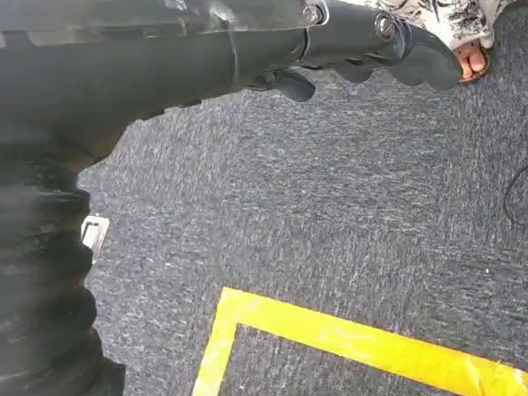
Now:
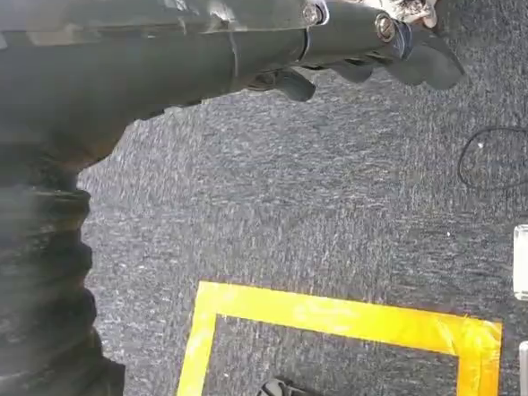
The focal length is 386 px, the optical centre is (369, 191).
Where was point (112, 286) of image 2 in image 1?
[138, 280]
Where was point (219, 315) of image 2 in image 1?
[239, 324]
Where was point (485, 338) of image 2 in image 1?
[518, 389]
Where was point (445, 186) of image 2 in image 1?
[487, 219]
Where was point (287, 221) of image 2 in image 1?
[317, 236]
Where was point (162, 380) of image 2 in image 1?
[178, 382]
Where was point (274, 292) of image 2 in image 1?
[298, 308]
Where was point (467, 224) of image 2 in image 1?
[508, 262]
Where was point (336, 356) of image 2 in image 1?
[356, 384]
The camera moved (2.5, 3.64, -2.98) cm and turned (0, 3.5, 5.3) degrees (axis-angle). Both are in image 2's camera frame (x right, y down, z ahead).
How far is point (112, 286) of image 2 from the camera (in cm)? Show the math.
Same point in image 1: (138, 280)
Lens distortion: small
Without the rotation = (138, 280) rotated by (0, -3.5, -5.3) degrees = (115, 306)
Disparity in y = 306 - 286 = 20 px
Pixels from centre = 306 - 191 = 115 px
Depth = (focal length × move down - pixels from centre × move ahead) / disparity = (386 × 3.64 - 115 × (-2.98)) / 20 = (1405.04 - (-342.7)) / 20 = 1747.74 / 20 = 87.4 cm
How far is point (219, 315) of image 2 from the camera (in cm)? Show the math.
Same point in image 1: (239, 324)
Lens distortion: small
Without the rotation = (239, 324) rotated by (0, -3.5, -5.3) degrees = (225, 340)
Disparity in y = 340 - 315 = 25 px
Pixels from centre = 340 - 191 = 149 px
Depth = (focal length × move down - pixels from centre × move ahead) / disparity = (386 × 3.64 - 149 × (-2.98)) / 25 = (1405.04 - (-444.02)) / 25 = 1849.06 / 25 = 74.0 cm
